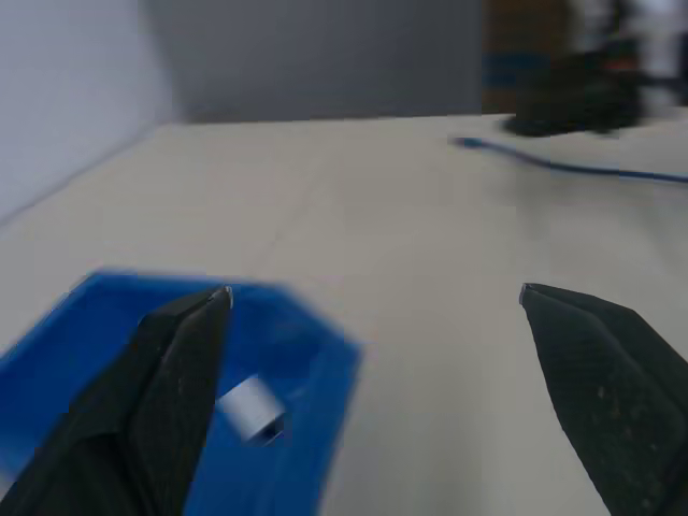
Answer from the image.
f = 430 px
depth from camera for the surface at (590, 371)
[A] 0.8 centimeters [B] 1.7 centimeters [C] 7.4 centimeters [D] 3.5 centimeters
C
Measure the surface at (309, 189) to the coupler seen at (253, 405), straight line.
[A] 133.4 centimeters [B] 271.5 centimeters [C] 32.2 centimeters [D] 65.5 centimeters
C
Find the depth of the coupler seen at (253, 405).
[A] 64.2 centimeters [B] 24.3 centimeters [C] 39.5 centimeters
B
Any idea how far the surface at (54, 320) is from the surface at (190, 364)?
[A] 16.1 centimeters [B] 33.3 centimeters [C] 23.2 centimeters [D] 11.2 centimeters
C
